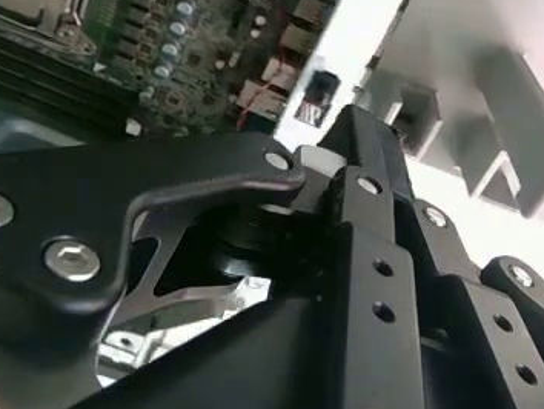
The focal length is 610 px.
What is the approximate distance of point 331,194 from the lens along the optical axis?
123 millimetres

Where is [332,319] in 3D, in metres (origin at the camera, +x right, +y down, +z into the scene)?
(0.008, 0.016, 0.084)

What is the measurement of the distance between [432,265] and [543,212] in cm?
15.3

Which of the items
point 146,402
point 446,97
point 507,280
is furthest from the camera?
point 446,97

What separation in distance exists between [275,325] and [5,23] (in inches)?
12.89

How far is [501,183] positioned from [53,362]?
350 mm

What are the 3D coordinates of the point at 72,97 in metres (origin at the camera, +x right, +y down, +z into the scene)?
(-0.120, -0.065, 0.377)

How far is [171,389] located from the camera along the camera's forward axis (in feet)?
0.229

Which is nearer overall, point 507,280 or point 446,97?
point 507,280

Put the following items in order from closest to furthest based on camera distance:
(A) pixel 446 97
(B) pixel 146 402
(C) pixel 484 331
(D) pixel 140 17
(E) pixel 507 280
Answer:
(B) pixel 146 402 < (C) pixel 484 331 < (E) pixel 507 280 < (D) pixel 140 17 < (A) pixel 446 97

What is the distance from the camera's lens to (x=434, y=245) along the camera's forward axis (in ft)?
0.386

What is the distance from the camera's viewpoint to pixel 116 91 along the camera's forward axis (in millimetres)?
371

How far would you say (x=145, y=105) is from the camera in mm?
372

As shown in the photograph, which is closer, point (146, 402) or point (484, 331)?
point (146, 402)

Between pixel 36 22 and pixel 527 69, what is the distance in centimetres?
27.6

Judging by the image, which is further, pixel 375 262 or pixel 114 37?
pixel 114 37

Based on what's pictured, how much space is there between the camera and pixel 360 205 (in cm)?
11.6

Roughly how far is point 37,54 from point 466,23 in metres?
0.249

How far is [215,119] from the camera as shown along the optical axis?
37.6 cm

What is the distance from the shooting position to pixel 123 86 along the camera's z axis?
0.370 m

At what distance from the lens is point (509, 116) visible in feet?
1.003

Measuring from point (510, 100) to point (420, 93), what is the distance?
5.9 cm

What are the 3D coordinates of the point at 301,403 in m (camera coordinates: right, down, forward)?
(0.004, 0.024, 0.075)
